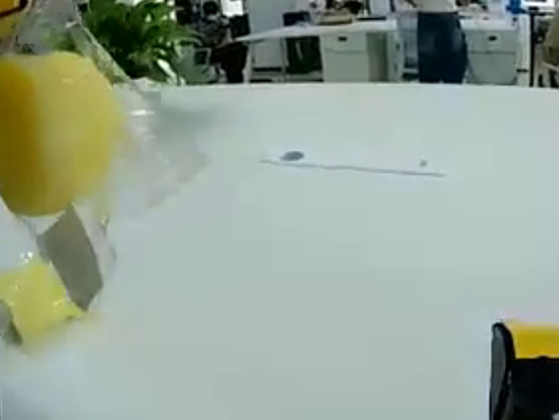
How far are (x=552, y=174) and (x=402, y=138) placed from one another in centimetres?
27.5

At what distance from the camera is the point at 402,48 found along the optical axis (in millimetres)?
2990

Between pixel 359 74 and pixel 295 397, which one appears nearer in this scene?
pixel 295 397

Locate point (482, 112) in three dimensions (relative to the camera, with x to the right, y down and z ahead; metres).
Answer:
(0.430, -0.189, 0.789)

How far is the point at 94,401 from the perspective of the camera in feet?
0.892

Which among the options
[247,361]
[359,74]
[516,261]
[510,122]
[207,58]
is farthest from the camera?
[207,58]

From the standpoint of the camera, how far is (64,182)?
158 mm

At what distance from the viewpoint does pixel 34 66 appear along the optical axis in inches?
5.77

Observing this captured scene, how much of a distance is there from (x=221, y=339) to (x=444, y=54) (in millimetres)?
2652

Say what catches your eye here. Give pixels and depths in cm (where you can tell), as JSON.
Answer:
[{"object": "clear crinkly plastic bag", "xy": [78, 106]}, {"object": "white round table", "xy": [400, 335], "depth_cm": 31.3}, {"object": "potted green plant", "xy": [138, 36], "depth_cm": 78.8}]

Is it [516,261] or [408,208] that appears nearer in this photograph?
[516,261]

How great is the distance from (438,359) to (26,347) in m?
0.347

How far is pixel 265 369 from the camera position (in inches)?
11.81

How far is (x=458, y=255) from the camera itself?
1.290 ft

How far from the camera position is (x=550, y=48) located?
6.711 ft

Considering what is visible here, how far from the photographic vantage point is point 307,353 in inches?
12.24

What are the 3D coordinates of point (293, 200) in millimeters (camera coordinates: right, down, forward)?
(18, -13, 545)

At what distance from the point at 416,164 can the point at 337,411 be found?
42.4 centimetres
